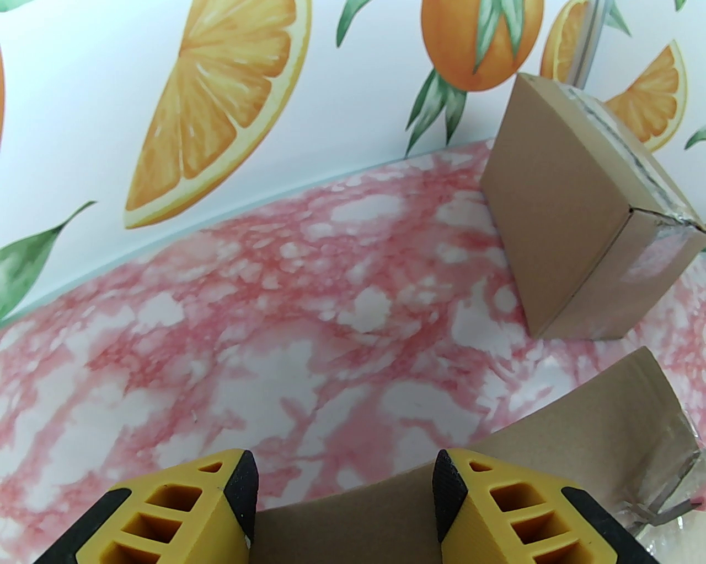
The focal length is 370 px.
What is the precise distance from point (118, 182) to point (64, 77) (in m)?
0.132

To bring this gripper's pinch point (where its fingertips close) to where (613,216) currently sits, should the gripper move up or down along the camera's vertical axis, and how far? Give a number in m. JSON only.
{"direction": "up", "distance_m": 0.091}

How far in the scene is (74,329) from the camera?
0.292 m

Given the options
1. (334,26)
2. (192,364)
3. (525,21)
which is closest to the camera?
(192,364)

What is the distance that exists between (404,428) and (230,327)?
165mm

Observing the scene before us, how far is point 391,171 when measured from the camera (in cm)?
45.4

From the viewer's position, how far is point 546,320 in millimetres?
285

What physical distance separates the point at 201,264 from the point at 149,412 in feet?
0.510

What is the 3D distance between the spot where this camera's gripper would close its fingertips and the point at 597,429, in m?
0.098

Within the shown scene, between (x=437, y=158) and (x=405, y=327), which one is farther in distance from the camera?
(x=437, y=158)

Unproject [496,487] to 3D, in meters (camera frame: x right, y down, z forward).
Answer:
(0.034, 0.045, 0.067)

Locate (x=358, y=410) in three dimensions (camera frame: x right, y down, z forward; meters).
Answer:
(0.012, 0.095, 0.269)

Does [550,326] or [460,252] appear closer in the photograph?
[550,326]

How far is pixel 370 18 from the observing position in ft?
1.042

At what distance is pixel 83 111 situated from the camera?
9.35 inches

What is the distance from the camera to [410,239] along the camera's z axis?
14.98 inches

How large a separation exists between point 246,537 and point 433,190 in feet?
1.389

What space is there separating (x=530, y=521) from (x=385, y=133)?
1.545ft

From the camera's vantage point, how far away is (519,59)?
0.459m

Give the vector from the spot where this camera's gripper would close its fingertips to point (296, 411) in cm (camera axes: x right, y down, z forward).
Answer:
(-3.0, 5.0, 17.5)

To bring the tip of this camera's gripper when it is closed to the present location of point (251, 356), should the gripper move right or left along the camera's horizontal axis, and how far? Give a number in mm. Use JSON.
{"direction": "left", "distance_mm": 70}

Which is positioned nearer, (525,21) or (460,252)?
(460,252)

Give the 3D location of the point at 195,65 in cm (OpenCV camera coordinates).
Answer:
(-13.5, -20.0, 27.3)

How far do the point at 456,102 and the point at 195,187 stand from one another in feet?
1.235

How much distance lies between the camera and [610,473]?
0.091m

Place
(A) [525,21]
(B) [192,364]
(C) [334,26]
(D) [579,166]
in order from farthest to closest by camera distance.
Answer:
(A) [525,21]
(C) [334,26]
(B) [192,364]
(D) [579,166]

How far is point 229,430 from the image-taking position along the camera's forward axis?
252 millimetres
